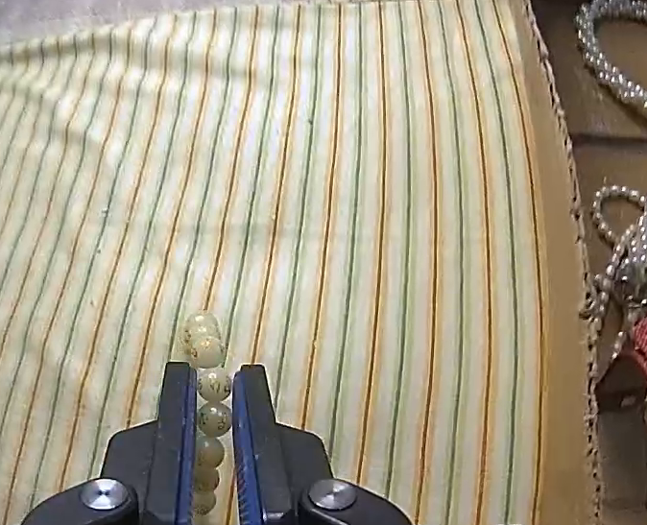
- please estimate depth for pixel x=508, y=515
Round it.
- I'd say 16 cm.
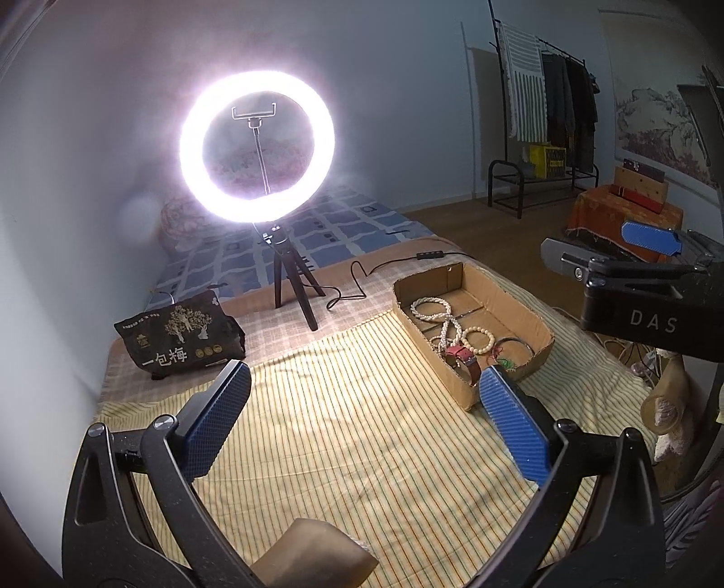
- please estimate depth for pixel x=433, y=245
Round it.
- I'd say 76 cm.
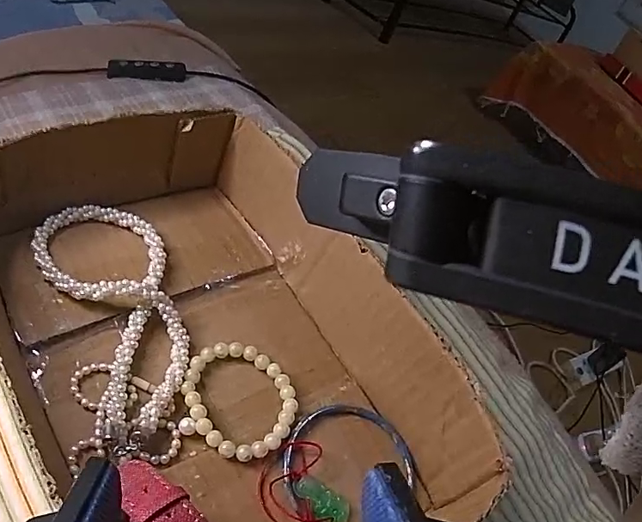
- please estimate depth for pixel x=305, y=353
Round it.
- I'd say 28 cm.
